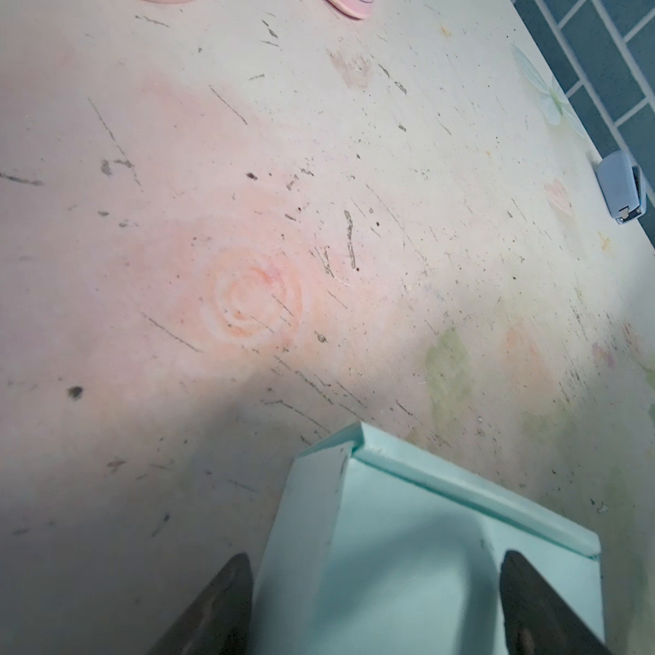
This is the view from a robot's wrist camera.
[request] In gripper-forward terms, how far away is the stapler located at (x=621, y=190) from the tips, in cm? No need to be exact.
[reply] 33 cm
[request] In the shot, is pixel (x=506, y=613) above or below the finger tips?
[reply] below
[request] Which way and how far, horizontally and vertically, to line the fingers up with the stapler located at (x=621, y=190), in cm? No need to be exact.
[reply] 25 cm right; 6 cm up
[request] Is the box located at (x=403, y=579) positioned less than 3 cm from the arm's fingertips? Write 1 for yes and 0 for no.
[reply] 1
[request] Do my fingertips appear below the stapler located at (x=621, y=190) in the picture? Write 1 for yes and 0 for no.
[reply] 1
